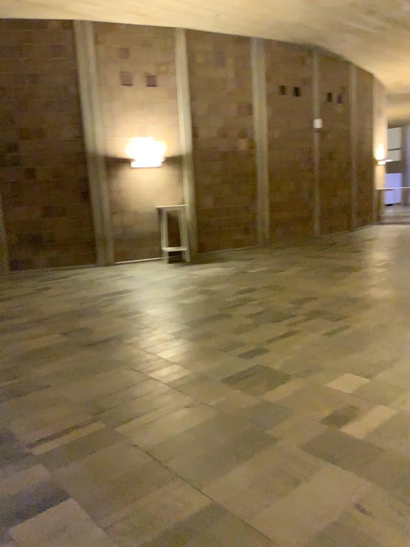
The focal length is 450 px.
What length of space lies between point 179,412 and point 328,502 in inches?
44.9

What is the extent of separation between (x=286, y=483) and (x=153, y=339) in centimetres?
238

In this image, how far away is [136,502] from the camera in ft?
6.76

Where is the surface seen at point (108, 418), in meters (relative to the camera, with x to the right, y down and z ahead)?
(-0.59, 0.94, 2.84)

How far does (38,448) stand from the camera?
254cm

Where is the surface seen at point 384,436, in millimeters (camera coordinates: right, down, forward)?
(984, 918, 2480)

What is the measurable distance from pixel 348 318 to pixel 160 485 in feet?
10.0

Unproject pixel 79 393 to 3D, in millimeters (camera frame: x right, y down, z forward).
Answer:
(-889, 892, 3230)

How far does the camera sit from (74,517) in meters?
1.99

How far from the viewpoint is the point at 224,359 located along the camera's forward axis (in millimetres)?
3746

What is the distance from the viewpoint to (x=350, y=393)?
3.01 m

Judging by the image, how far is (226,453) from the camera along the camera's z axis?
240cm

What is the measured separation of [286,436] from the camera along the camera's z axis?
2.54 meters

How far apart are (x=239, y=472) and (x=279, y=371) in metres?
1.28

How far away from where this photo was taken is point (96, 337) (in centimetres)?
449

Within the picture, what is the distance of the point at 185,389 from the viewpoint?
321 cm
